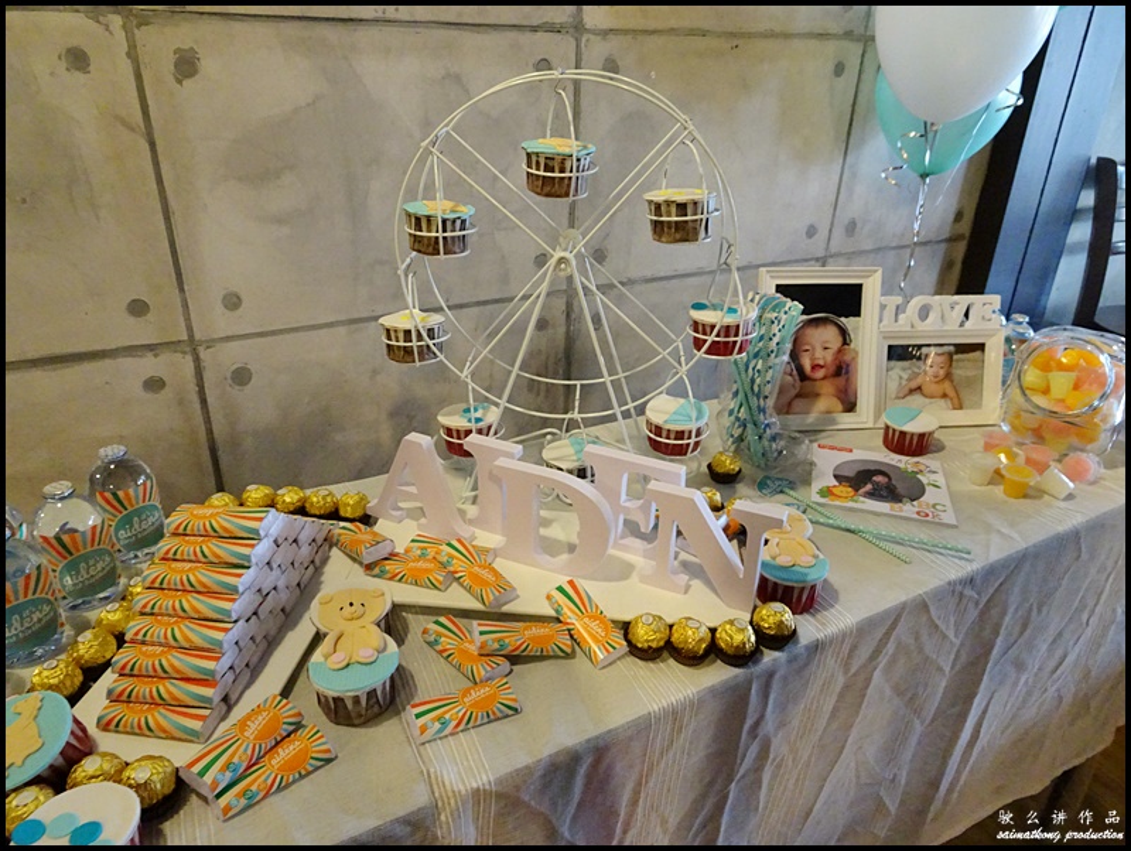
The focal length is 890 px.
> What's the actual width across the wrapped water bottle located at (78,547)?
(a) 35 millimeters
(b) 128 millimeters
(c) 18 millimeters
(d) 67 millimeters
(d) 67 millimeters
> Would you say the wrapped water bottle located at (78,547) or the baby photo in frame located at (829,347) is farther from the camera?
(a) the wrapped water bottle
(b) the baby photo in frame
(b) the baby photo in frame
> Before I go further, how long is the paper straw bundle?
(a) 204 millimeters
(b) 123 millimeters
(a) 204 millimeters
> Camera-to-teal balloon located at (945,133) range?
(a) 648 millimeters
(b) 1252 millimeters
(b) 1252 millimeters
